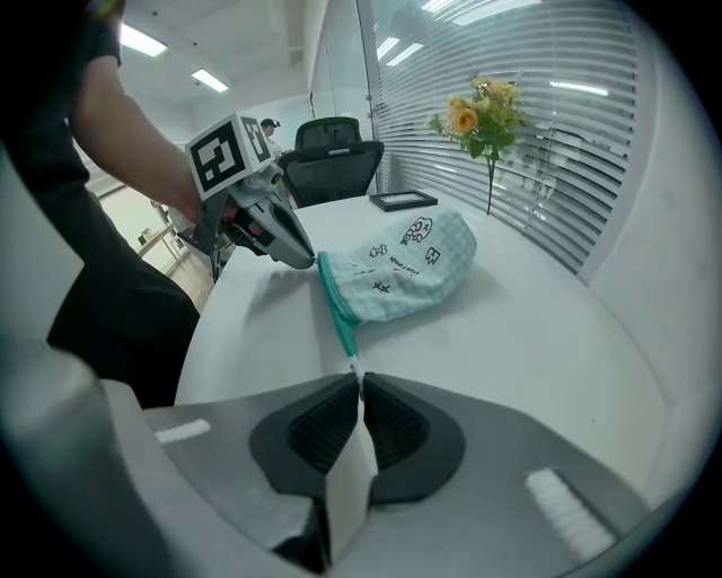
> Which has the lower depth value, the pouch seen at (406,265) or the surface at (300,340)?
The surface at (300,340) is nearer the lens.
> I want to know how far the pouch seen at (406,265) is from the surface at (288,366).
roughly 16.3 cm
> Estimate the camera's range to the surface at (248,254).
The camera is 31.1 cm from the surface at (248,254).
> Camera-to-surface at (352,290) range?
Somewhere near 17.5 cm.
> How far is the surface at (300,340) to the surface at (270,384)?
roughly 5.1 cm
> What is the Euclidean distance between the surface at (352,290) and the surface at (213,365)?
Roughly 17.7 cm in a straight line.
